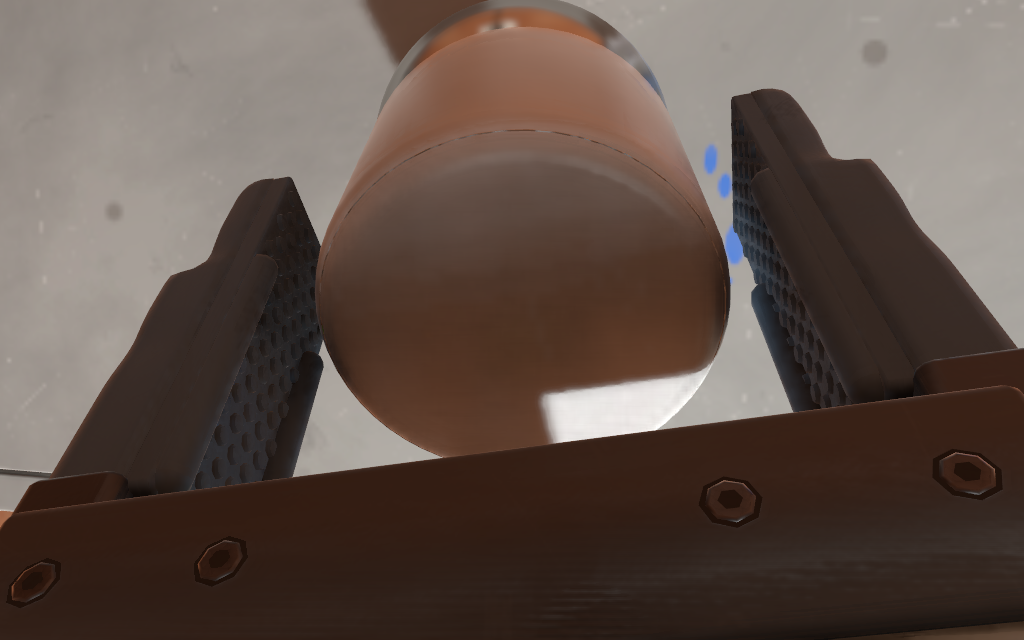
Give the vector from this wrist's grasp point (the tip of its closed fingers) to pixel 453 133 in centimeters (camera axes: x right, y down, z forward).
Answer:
(-0.9, -0.1, -5.0)

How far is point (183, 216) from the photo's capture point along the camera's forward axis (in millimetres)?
326

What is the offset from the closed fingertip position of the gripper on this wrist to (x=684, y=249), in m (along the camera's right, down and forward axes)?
(0.023, 0.014, -0.044)

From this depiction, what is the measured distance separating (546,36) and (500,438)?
0.071m

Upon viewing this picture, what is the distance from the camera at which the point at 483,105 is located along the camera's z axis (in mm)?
106

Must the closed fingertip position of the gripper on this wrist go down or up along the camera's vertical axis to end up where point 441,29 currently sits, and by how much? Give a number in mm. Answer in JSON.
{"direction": "up", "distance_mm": 34}

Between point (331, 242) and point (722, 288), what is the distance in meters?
0.057

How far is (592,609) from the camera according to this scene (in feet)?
0.184

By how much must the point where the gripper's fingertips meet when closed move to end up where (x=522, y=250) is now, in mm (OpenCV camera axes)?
(0, 14, -43)

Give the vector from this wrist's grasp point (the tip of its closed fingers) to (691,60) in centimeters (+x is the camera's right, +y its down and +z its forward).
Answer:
(6.9, -7.7, 14.5)

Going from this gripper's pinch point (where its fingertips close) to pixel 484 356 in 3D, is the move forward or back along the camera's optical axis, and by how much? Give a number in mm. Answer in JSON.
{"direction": "back", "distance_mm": 33}

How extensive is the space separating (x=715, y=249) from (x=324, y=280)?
5.7cm

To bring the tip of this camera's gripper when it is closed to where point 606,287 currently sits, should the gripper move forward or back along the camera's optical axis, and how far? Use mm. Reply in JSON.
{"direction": "back", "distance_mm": 40}

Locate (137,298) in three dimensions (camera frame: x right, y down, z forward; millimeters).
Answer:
(-161, -9, 330)

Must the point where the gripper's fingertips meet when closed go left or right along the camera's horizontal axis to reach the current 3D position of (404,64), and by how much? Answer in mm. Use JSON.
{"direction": "left", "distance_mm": 23}

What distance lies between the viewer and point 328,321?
0.382ft

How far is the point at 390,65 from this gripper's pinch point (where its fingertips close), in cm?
18.5

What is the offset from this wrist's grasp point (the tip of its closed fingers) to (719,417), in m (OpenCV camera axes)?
(0.081, 0.062, 0.153)

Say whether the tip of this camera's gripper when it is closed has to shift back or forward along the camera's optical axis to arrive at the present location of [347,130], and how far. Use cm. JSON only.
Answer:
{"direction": "forward", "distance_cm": 16.3}

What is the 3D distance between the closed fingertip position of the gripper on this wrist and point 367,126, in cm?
18.1
